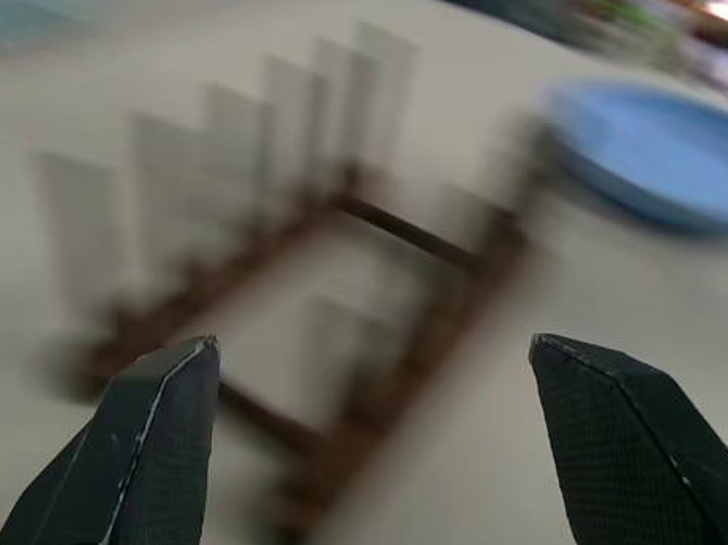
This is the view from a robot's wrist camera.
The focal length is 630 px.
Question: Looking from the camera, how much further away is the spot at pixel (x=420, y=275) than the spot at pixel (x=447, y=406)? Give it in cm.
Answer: 6.4

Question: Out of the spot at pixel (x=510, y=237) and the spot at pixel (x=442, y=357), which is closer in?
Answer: spot at pixel (x=442, y=357)

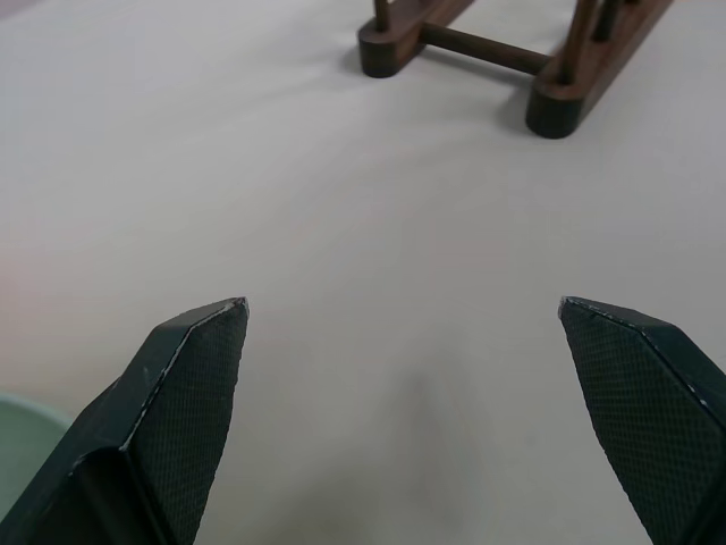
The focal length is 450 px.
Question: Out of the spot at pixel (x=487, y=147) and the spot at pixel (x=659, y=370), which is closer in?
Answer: spot at pixel (x=659, y=370)

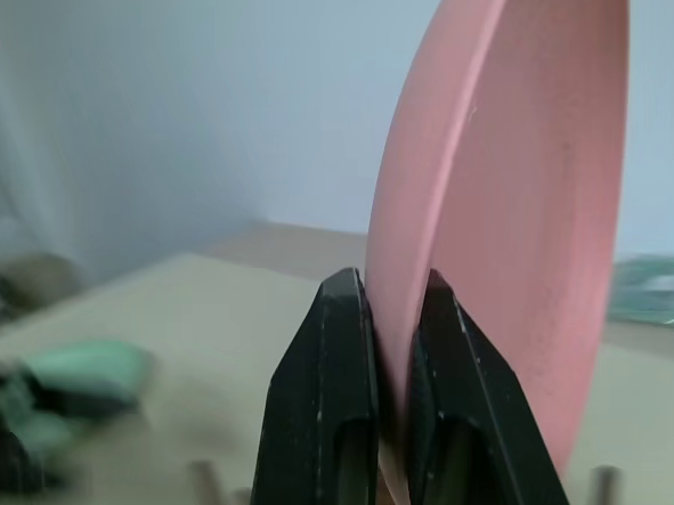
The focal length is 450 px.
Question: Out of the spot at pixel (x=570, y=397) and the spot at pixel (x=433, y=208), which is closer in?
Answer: spot at pixel (x=433, y=208)

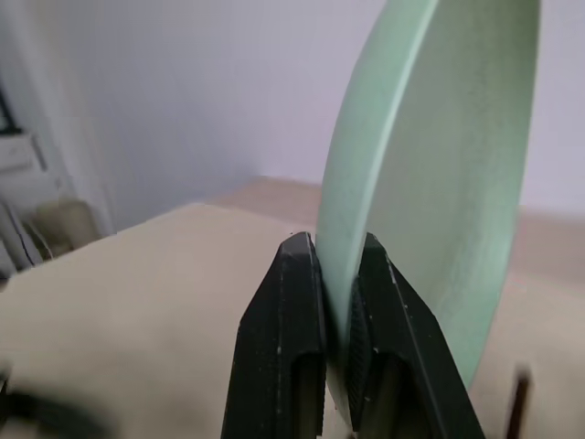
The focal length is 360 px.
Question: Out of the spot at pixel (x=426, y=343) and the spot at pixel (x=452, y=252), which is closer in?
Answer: spot at pixel (x=426, y=343)

